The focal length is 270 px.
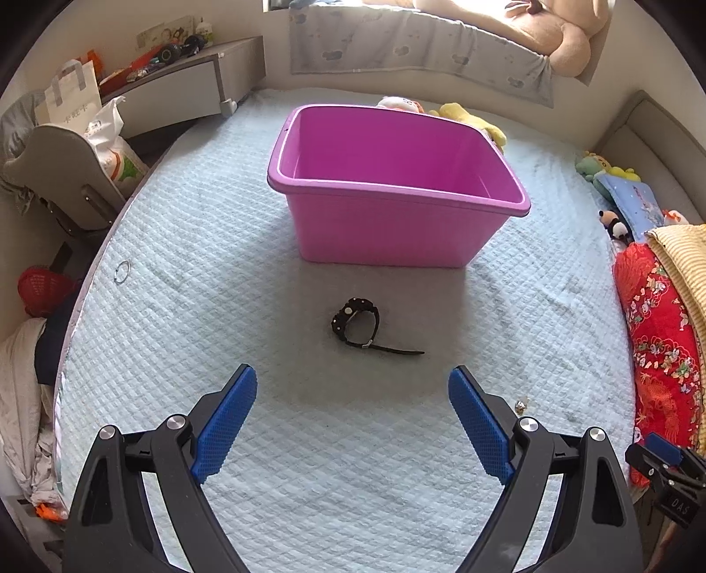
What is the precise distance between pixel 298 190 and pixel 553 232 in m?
0.66

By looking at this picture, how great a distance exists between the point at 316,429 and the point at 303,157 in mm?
448

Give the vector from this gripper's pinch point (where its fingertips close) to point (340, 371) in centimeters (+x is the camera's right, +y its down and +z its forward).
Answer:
(-1.7, 7.2, 23.7)

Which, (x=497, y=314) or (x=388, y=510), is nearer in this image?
(x=388, y=510)

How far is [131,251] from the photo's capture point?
1.412ft

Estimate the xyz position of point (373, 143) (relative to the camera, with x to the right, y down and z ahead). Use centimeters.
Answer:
(3.9, -28.9, 45.8)

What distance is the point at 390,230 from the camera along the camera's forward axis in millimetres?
364

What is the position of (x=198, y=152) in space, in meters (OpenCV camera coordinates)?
(-0.438, -0.404, 0.599)

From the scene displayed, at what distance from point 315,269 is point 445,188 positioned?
0.34m

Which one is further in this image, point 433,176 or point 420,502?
point 433,176

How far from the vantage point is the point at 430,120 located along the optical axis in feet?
1.36

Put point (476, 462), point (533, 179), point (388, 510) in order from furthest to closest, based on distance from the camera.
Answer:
point (533, 179), point (476, 462), point (388, 510)

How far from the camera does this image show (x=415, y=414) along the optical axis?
34.3 cm

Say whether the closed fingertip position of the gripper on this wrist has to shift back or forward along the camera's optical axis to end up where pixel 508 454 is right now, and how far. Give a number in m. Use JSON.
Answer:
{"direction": "back", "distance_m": 0.068}

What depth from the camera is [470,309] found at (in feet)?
1.41

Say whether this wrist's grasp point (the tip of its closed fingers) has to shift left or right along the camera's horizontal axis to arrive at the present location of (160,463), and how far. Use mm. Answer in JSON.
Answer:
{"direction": "left", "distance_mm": 55}

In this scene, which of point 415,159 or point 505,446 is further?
point 415,159

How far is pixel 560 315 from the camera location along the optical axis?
442mm

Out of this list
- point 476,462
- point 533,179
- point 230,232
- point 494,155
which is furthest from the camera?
point 533,179

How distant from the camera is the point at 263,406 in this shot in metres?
0.33

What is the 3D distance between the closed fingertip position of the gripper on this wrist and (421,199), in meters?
0.23

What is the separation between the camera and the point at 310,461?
303 millimetres

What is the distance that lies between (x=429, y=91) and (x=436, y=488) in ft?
4.18

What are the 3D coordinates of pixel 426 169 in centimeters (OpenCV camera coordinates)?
(15.3, -26.1, 50.7)

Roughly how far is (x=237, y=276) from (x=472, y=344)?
0.40m

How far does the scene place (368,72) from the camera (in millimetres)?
807

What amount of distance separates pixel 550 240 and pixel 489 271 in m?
0.27
